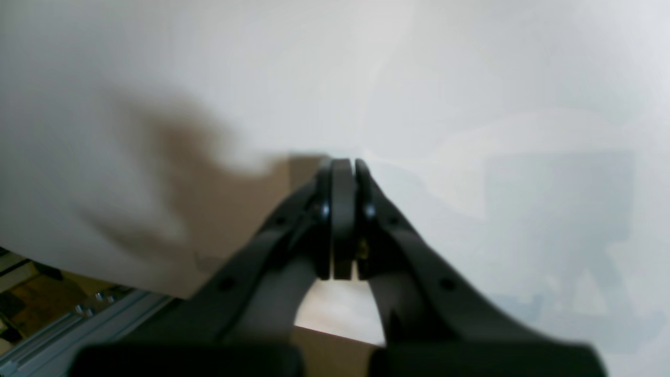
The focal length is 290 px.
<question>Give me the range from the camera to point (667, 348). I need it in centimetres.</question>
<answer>The depth is 10.8 cm.</answer>
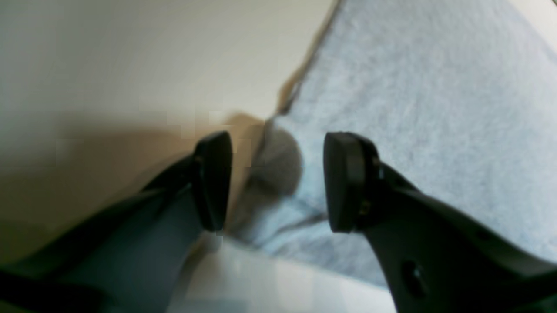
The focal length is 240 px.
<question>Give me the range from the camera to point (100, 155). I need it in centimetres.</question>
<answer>The depth is 13.5 cm.</answer>
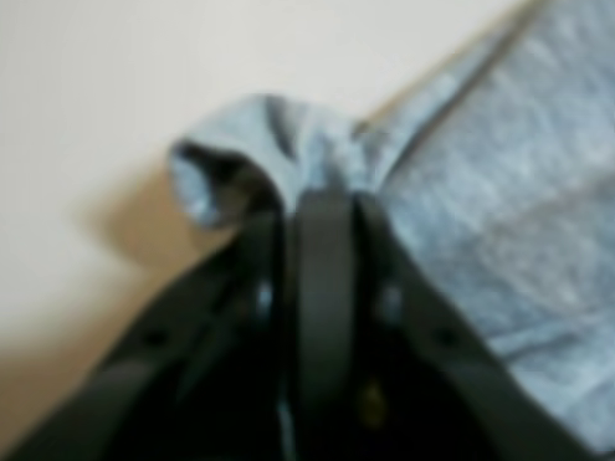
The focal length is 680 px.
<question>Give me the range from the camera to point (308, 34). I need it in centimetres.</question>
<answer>The depth is 14.2 cm.</answer>
